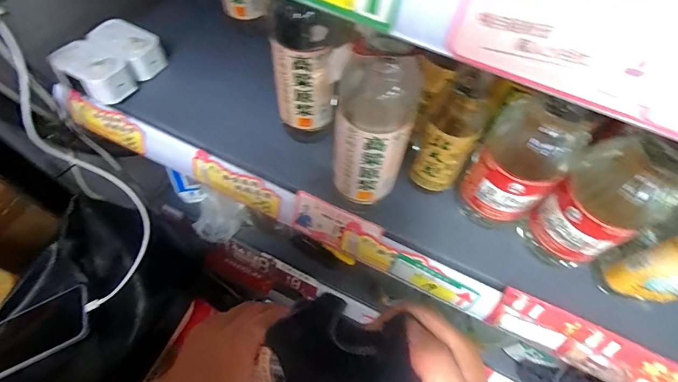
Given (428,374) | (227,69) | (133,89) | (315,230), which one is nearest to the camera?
(428,374)

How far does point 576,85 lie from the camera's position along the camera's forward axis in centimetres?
14.5

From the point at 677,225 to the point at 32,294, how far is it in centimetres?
75.3

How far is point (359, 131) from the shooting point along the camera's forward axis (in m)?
0.298

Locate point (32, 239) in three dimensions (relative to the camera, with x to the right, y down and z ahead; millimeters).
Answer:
(-522, 83, 645)

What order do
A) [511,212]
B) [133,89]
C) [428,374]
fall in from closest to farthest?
1. [428,374]
2. [511,212]
3. [133,89]

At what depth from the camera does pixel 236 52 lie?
536mm

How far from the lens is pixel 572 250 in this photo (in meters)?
0.346

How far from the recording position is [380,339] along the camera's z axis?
0.708 ft

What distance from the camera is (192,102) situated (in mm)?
541

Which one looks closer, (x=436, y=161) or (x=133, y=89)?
(x=436, y=161)

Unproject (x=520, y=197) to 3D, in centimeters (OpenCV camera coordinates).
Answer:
(16.4, 0.6, 34.3)

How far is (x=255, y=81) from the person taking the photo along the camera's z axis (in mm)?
573

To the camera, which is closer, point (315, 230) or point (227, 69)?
point (315, 230)

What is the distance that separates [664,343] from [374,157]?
37.2 centimetres

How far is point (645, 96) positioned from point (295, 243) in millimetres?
623

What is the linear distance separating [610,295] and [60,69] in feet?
2.211

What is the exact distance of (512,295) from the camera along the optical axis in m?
0.367

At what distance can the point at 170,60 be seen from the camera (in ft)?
1.661

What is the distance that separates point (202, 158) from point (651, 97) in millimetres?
410

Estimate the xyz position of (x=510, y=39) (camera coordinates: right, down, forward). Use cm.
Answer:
(6.6, -5.8, 14.6)

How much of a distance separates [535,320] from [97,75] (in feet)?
1.780
